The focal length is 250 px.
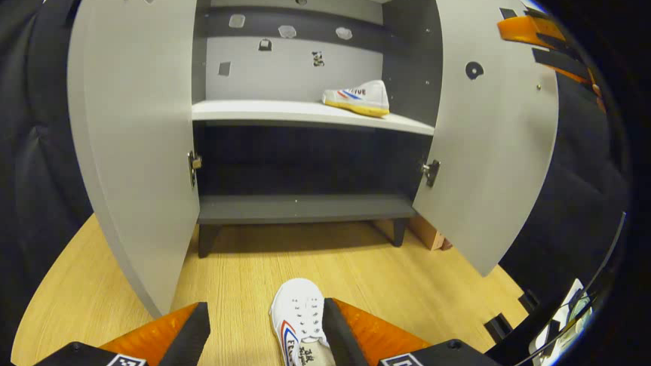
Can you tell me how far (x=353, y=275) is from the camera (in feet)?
1.495

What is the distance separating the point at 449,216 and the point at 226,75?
604 millimetres

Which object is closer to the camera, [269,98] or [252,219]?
[252,219]

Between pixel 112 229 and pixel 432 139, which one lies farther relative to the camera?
pixel 432 139

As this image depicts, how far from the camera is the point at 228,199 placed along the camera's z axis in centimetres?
44.1

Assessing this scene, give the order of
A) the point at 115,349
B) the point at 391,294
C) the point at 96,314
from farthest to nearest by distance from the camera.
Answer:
the point at 391,294, the point at 96,314, the point at 115,349

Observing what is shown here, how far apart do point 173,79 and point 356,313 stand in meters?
0.325

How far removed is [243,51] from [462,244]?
666 millimetres

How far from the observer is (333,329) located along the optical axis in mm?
115

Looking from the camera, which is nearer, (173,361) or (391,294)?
(173,361)

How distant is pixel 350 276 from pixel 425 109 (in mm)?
425

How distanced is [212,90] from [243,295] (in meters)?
0.532

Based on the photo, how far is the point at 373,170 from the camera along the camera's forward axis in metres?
0.682

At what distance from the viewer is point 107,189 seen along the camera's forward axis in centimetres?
10.6

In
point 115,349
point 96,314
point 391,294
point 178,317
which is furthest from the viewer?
point 391,294

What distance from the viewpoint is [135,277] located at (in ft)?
0.448

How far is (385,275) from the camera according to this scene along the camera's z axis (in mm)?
467

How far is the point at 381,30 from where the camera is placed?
52.3cm

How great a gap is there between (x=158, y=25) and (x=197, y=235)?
47.5cm

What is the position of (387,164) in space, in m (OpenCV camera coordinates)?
(0.166, -0.055, 0.627)

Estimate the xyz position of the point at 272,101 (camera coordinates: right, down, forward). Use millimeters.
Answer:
(-115, -219, 530)

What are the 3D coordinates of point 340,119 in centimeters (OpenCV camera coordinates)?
(2.9, -11.8, 38.8)

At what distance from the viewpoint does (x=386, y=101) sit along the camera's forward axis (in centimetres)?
40.9
